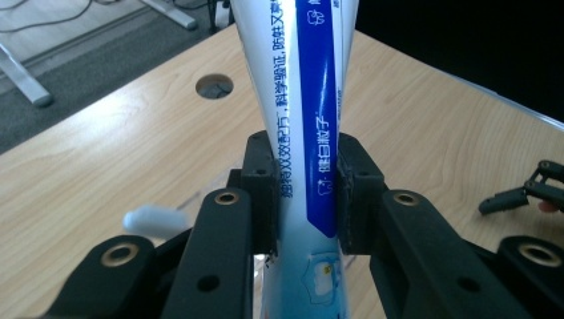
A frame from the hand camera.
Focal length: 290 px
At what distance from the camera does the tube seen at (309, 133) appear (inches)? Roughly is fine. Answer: 3 inches.
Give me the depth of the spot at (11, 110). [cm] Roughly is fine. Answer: 108 centimeters.
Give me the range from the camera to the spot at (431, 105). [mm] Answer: 383 millimeters.
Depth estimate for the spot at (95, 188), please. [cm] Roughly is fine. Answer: 29 centimeters.
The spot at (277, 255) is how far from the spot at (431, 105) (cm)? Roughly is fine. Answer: 37 centimeters.
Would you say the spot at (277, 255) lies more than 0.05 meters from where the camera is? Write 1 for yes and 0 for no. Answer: 1
